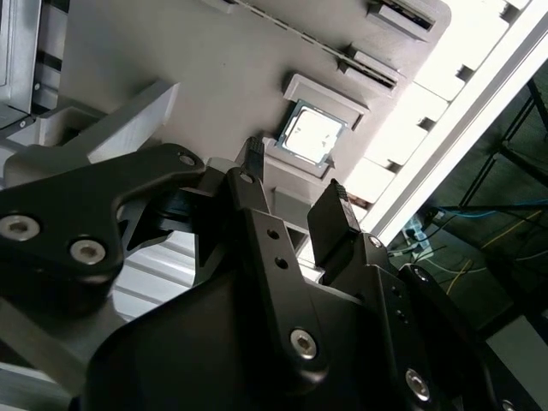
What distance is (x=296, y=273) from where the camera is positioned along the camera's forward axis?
0.08m

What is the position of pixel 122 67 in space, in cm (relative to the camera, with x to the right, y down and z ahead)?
(-10.2, -9.2, 22.7)

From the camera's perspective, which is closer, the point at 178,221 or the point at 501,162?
the point at 178,221

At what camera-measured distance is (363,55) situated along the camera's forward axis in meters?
0.20

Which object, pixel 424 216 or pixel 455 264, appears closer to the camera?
pixel 424 216

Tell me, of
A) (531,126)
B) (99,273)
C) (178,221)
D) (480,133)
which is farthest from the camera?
(531,126)

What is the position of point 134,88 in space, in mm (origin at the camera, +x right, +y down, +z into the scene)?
(-97, -80, 234)

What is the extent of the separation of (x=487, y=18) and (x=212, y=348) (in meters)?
0.26

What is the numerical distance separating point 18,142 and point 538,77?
1294mm

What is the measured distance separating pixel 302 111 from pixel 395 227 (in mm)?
138

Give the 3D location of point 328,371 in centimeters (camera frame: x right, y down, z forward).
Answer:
(1.0, 3.1, 6.3)

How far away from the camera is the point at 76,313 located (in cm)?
6.3

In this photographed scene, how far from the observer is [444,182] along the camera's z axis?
1.21 m

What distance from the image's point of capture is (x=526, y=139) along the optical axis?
1102 mm

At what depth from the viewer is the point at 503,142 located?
43.65 inches

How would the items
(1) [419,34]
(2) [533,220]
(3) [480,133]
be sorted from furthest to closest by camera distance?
(2) [533,220] > (3) [480,133] > (1) [419,34]

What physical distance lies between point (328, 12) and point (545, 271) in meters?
1.67

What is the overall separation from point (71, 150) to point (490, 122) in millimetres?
267

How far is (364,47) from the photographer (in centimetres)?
21.8

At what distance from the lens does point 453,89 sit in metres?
0.24

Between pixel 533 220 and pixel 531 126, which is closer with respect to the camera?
pixel 531 126

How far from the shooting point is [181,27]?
21.4cm

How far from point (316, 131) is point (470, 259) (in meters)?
1.39
